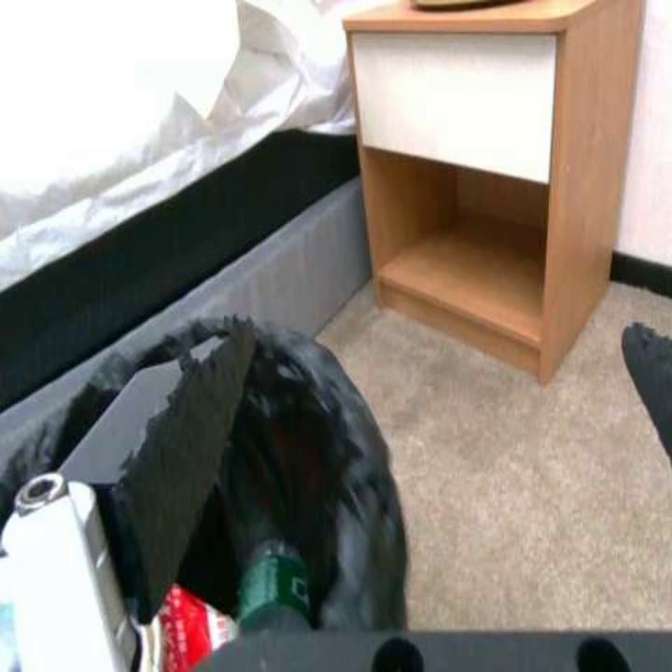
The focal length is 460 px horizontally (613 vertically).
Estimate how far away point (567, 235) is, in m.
0.706
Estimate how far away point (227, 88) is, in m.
0.617
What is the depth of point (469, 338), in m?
0.880
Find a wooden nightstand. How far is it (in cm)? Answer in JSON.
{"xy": [495, 110], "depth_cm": 63.8}
